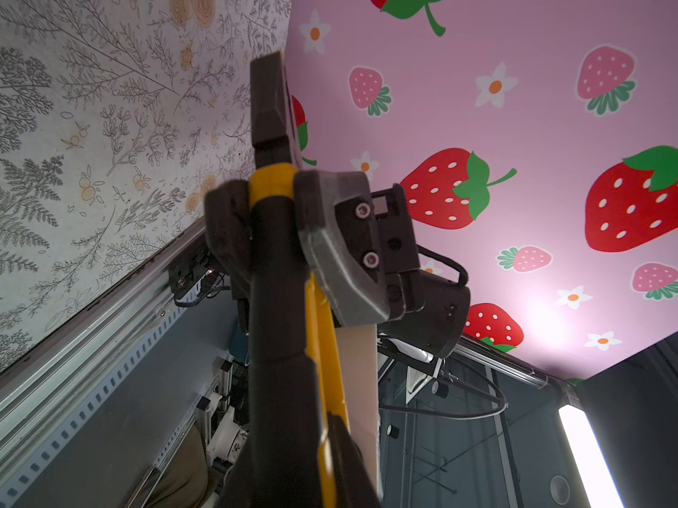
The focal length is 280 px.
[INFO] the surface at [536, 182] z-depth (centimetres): 57.7
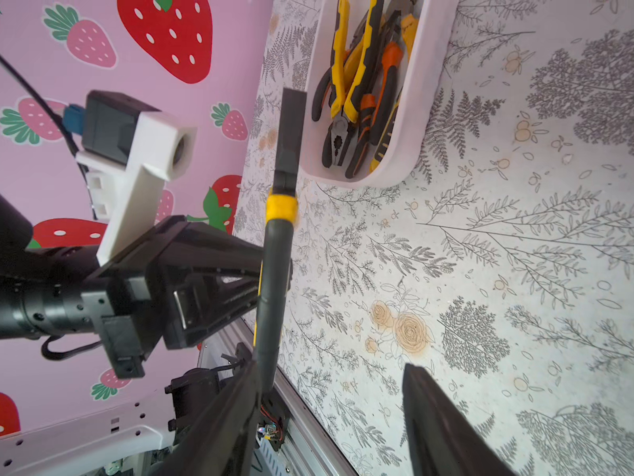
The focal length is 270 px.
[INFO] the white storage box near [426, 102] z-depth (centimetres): 25.9
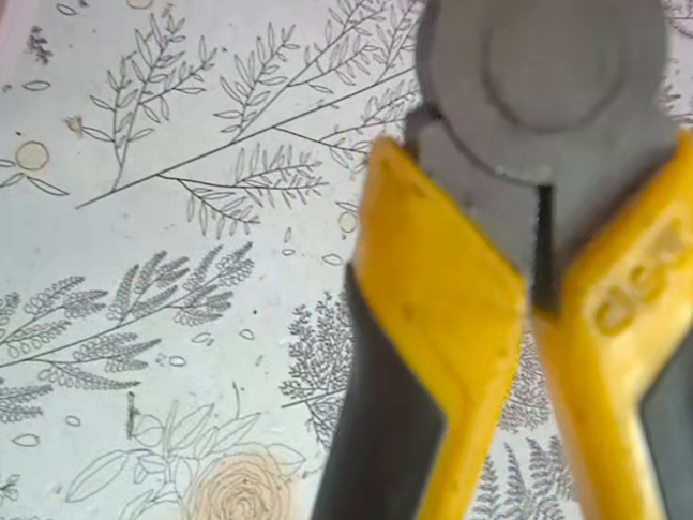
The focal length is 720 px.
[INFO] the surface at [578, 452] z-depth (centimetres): 6.8
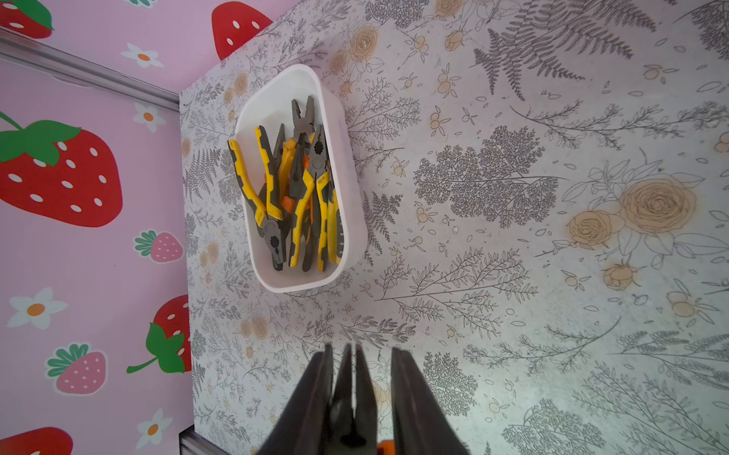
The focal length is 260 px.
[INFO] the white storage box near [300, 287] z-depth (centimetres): 30.3
